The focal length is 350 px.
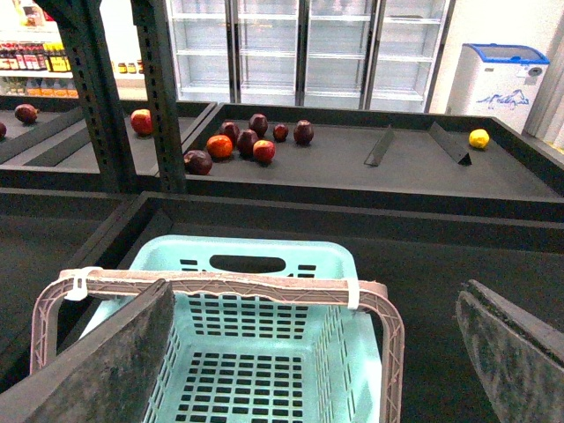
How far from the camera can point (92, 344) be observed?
7.1cm

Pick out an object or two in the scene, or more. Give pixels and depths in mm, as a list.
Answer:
- basket (265,371): 524 mm
- handle (221,287): 286 mm

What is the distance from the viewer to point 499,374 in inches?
3.25

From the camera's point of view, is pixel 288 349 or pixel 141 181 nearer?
pixel 288 349

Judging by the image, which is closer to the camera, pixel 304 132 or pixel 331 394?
pixel 331 394

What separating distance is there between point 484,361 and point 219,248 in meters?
0.43

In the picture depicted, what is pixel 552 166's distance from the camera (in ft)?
3.57

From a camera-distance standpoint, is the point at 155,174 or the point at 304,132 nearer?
the point at 155,174

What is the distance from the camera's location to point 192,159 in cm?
105.7

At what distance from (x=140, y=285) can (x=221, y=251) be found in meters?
0.20

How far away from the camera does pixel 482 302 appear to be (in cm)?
8.9

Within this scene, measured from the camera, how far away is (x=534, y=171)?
116.1cm

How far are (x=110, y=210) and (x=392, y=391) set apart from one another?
31.03 inches

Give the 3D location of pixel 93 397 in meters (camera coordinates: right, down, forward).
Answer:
(-0.035, 0.034, 0.065)

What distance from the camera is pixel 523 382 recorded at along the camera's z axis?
0.248 ft

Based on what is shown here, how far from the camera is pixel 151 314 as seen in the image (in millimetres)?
84

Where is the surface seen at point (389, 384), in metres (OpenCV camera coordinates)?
(0.087, 0.135, 0.279)
